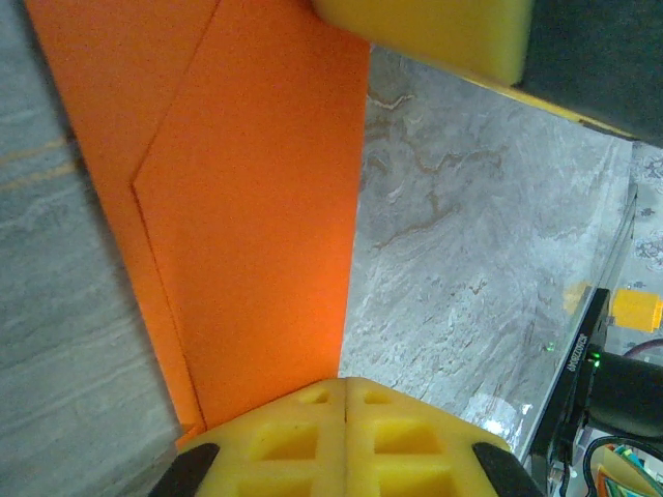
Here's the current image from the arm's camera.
Q1. From where this photo was taken, how far away is the surface at (166, 376)? Give it in meters. Use a full sentence.
A1. The estimated depth of the surface at (166, 376) from the camera is 0.064 meters.

Q2. Is the gap between the camera and the surface at (622, 357) smaller than 0.6 meters?
A2. yep

Q3. How far back from the lens is the paper at (249, 207)? Give it in meters. Use a full sentence.
A3. Seen from the camera, the paper at (249, 207) lies at a depth of 0.068 meters.

Q4. Of the surface at (605, 378) and the surface at (466, 449), which is a longer way from the camera? Use a full sentence.
A4. Between the surface at (605, 378) and the surface at (466, 449), the object deeper in the scene is the surface at (605, 378).

Q5. What's the depth of the surface at (344, 424) in this frame? Give it in meters. Use a full sentence.
A5. The range from the camera to the surface at (344, 424) is 0.069 meters.

